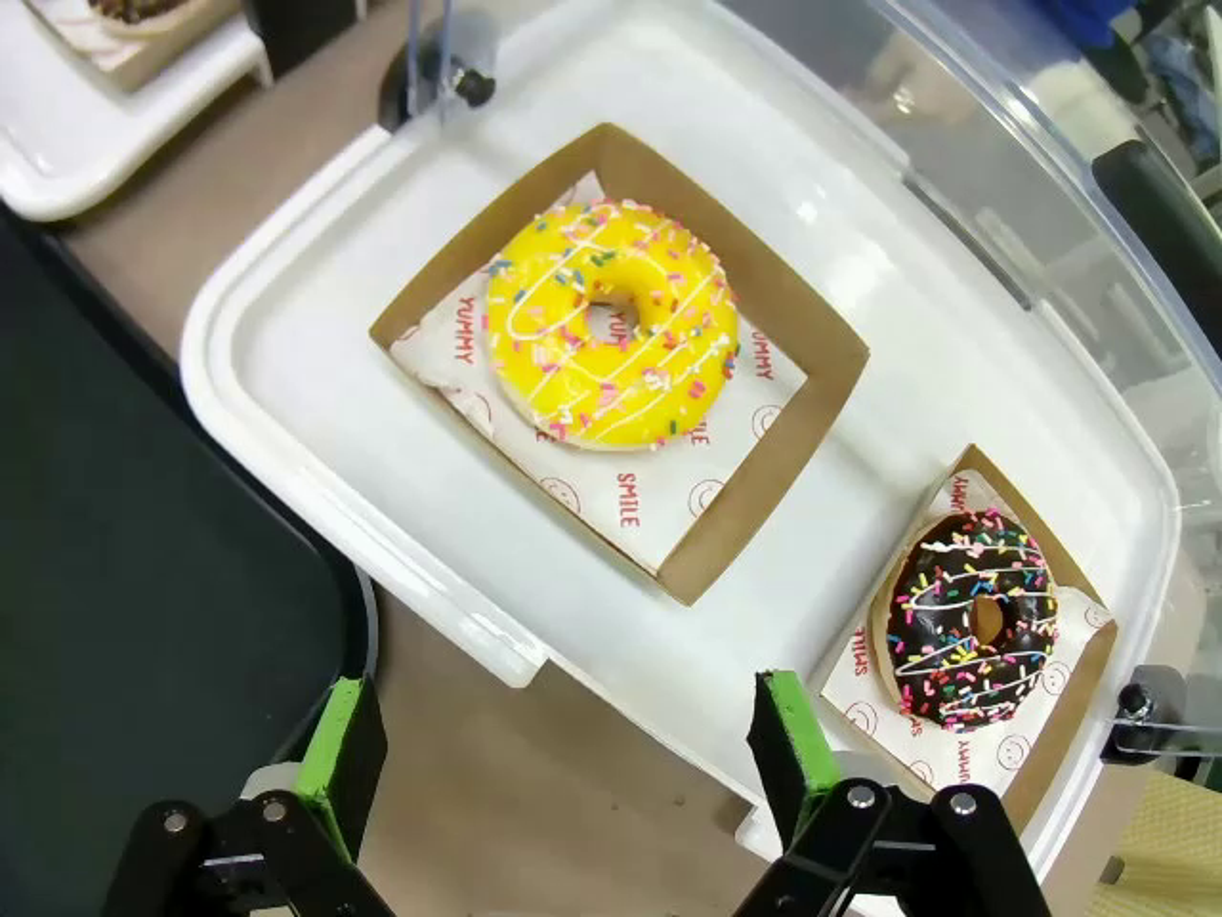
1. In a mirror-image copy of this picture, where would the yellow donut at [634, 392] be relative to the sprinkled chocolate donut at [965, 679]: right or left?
right
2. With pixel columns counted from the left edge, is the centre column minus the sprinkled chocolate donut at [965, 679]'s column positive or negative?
negative
